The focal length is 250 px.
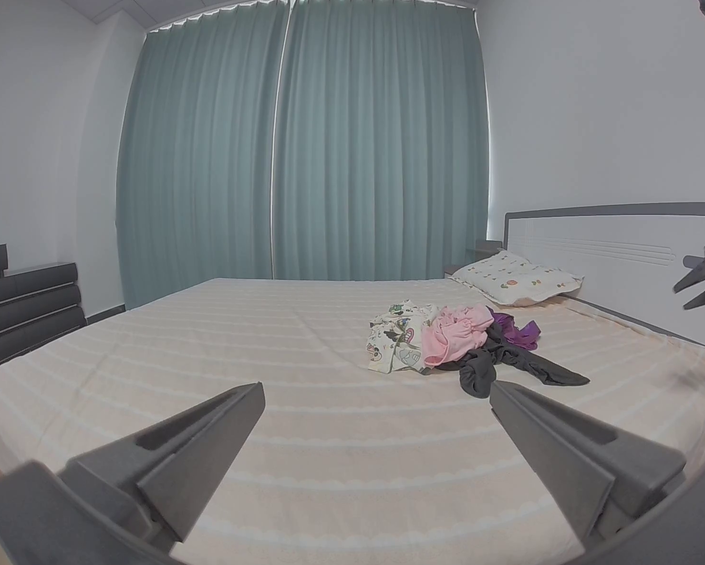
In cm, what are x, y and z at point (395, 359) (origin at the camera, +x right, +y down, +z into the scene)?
(9.6, 17.7, 54.9)

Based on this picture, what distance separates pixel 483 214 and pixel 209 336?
77.90 inches

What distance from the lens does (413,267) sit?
1883 millimetres

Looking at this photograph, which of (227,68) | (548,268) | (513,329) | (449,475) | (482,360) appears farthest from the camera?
(227,68)

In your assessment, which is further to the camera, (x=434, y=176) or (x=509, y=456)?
(x=434, y=176)

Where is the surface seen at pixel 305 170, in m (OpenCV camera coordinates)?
(-0.358, -0.830, 1.735)

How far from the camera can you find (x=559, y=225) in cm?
97.6

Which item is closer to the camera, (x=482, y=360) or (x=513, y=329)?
(x=482, y=360)

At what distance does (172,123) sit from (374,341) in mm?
2458

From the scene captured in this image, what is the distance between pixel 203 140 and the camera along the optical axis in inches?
66.38

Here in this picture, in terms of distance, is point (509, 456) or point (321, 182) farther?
point (321, 182)

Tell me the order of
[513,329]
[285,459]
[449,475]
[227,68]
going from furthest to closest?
[227,68] → [513,329] → [285,459] → [449,475]

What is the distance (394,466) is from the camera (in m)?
0.295

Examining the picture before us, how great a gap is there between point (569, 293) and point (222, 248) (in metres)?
2.311

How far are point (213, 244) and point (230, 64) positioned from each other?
1553 mm

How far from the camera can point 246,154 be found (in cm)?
171.2

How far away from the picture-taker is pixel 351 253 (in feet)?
6.115

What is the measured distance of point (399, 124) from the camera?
64.79 inches

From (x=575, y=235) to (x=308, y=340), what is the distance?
1235 millimetres

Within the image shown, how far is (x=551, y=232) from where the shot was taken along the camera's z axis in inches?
40.80

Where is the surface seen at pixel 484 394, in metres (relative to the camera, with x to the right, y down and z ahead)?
(0.250, 0.220, 0.416)

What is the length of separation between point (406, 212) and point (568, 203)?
1.107 m

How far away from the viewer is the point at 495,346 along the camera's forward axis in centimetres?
55.6
